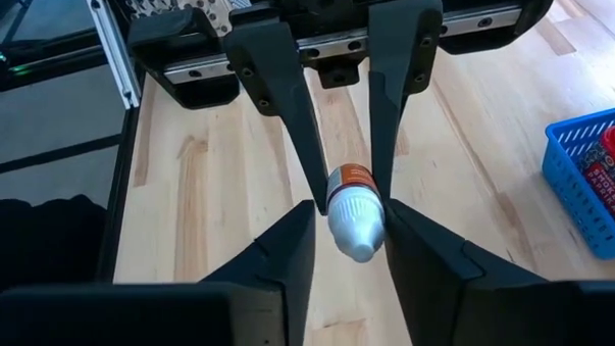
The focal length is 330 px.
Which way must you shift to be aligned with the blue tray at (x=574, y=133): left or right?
Right
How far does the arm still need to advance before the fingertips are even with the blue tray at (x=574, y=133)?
0.171 metres
